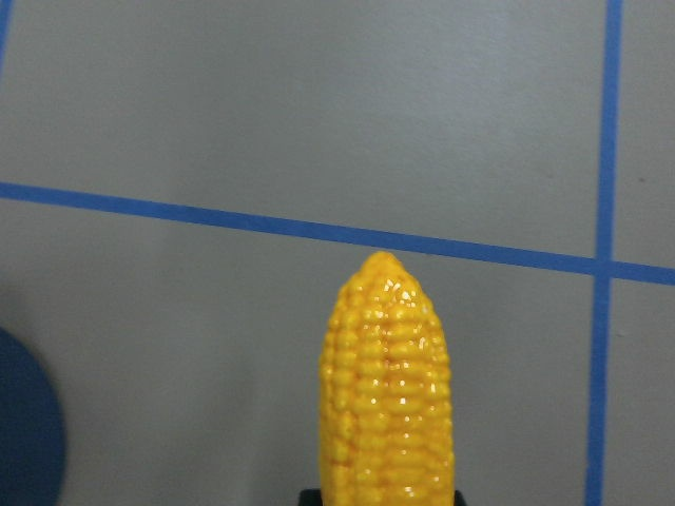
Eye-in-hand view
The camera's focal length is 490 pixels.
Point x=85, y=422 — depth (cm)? Close to 27.6 cm.
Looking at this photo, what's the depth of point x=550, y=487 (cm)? Somewhere near 26.2 cm.
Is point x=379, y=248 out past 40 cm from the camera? no
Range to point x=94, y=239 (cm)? That's 28.9 cm.
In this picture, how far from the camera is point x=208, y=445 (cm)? 27.2 cm, roughly.
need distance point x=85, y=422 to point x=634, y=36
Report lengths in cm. Around 39.4 cm, point to point.
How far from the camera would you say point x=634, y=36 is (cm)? About 29.2 cm from the camera.
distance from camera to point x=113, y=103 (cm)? I'd estimate 29.9 cm.
